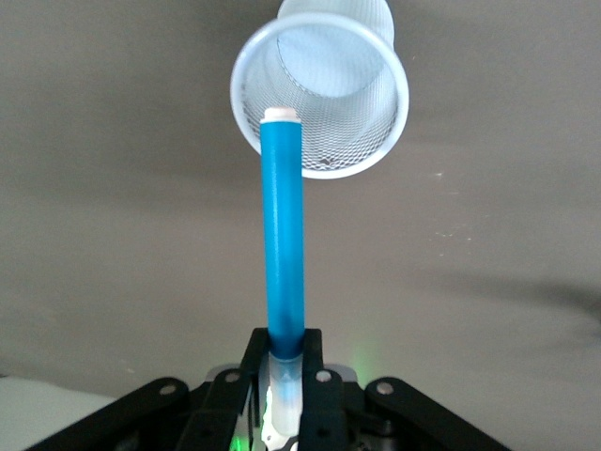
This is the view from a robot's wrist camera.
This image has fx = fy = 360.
estimated depth of the surface at [339, 403]	0.10 m
estimated depth of the marker seen at [282, 241]	0.13 m
estimated depth of the surface at [476, 397]	0.59 m
estimated depth of the surface at [222, 412]	0.09 m
estimated depth of the surface at [146, 387]	0.11 m
estimated depth of the surface at [382, 387]	0.11 m
